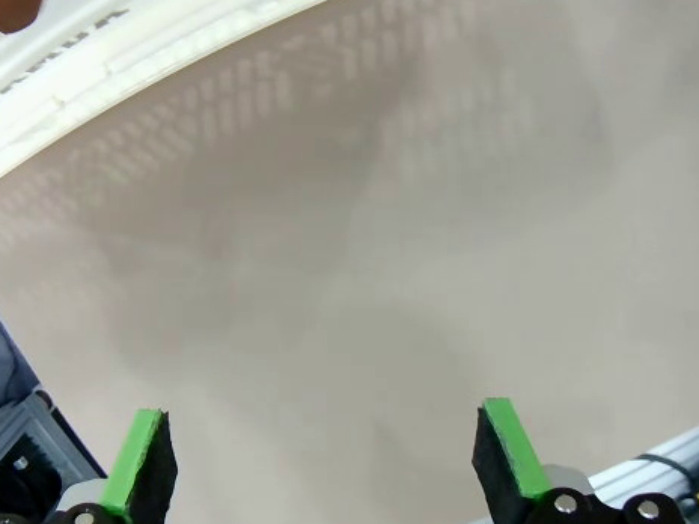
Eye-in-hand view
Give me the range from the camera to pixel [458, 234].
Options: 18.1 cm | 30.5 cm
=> 30.5 cm
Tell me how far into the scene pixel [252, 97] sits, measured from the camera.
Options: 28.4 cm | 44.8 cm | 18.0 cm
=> 28.4 cm
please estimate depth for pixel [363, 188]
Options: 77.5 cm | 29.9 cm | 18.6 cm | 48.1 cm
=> 29.9 cm
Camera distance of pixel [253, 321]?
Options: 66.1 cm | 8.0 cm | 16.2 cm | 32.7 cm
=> 32.7 cm
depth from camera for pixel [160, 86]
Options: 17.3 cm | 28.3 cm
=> 28.3 cm
